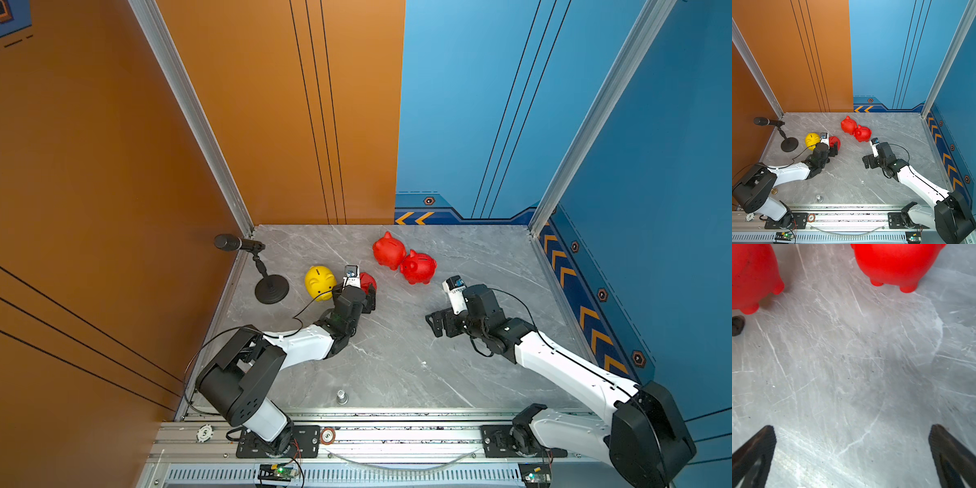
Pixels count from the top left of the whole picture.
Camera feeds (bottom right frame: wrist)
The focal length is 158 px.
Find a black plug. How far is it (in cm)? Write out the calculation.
Pixel: (735, 326)
Opposite edges: (733, 336), (735, 316)
Size in pixels = √((735 - 733)² + (336 - 316)²) = 20 px
Physical size ≈ 3.8 cm
Depth = focal length · physical size / size in pixels = 158 · 3.8 / 20 = 30.0 cm
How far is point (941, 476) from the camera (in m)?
0.084
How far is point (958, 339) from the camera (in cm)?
20.9
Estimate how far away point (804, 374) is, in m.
0.233
